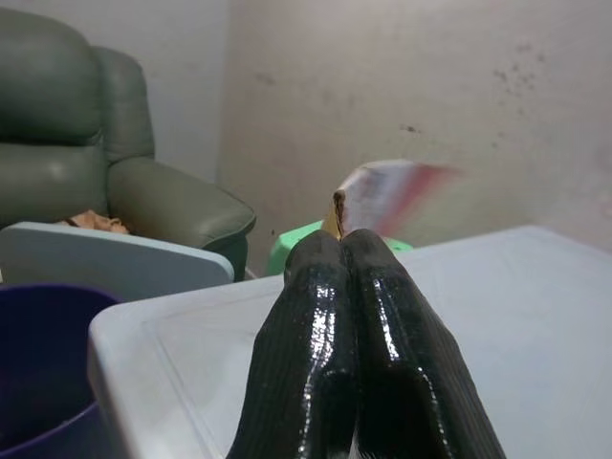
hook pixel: No hook in view.
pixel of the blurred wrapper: (382, 190)
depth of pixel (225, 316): 29.7 cm.
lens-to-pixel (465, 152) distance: 84.9 cm.
